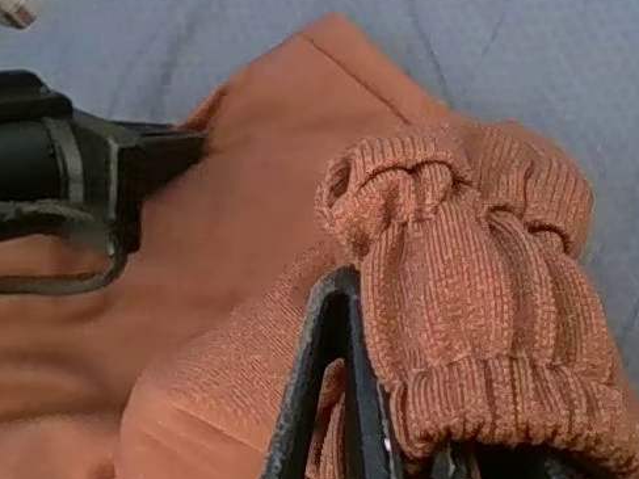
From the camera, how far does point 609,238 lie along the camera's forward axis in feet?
1.27

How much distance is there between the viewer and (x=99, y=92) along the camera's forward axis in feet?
1.62

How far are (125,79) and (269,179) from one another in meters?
0.13

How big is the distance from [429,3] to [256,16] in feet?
0.32

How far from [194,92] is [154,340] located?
0.488 feet

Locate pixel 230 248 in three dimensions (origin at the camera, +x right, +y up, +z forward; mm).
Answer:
(-44, -5, 416)

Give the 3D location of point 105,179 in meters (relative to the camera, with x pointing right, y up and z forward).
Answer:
(-0.090, 0.025, 0.360)

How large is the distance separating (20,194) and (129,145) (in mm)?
53

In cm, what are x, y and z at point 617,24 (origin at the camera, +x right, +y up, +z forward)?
(15.0, 10.7, 43.5)

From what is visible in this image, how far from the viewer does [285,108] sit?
1.441 ft

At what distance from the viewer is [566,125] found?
1.377ft

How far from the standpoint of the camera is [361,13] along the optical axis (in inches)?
18.77

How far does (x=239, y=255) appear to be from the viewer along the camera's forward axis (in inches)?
16.30

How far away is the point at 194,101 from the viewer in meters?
0.47

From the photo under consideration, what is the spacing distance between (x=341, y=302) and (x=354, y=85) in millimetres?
321

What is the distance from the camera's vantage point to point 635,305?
37.0cm

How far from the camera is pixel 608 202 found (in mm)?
396

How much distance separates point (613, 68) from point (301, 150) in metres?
0.16
